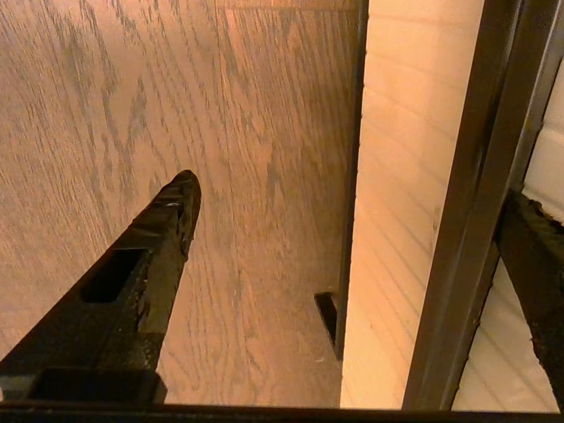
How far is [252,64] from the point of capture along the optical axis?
368mm

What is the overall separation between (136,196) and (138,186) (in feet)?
0.037

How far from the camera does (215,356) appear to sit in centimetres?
51.3

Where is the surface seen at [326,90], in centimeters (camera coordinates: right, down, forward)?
(4.6, -12.5, 39.2)

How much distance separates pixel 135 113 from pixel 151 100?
0.75 inches

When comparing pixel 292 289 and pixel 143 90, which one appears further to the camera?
pixel 292 289

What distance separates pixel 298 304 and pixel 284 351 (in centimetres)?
8.3

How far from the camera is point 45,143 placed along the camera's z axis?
1.171 feet

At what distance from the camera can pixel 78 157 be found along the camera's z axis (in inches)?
14.53

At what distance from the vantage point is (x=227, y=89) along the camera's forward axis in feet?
1.224

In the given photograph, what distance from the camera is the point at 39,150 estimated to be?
35.8cm

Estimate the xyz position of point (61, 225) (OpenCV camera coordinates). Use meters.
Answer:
(-0.219, 0.014, 0.393)

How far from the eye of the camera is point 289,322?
1.685ft

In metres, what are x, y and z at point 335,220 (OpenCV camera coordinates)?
(0.065, 0.010, 0.457)

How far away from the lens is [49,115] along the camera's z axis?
1.141 ft

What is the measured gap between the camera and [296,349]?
0.540m

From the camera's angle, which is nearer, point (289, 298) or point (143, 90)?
point (143, 90)

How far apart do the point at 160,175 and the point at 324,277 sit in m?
0.236

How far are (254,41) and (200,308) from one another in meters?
0.311

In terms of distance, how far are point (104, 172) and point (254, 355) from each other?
310mm
